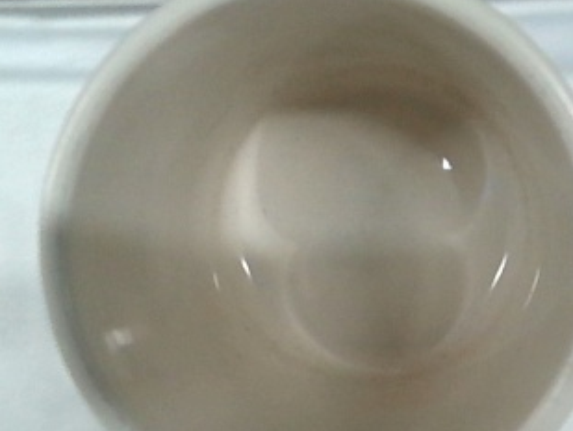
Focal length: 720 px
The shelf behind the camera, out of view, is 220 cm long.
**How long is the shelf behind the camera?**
220 cm

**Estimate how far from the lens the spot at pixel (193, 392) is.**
Roughly 5.9in.

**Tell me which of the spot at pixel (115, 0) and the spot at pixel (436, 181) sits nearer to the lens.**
The spot at pixel (436, 181) is closer.

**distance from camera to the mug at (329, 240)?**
The mug at (329, 240) sits about 7.6in away.

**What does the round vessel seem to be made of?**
It seems to be made of glazed ceramic.

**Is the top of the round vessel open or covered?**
The top is open, so you can see down inside it.

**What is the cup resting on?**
The cup seems to be resting on a pale, whitish surface.

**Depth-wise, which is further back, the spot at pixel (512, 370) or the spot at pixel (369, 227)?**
The spot at pixel (369, 227), I'd say.

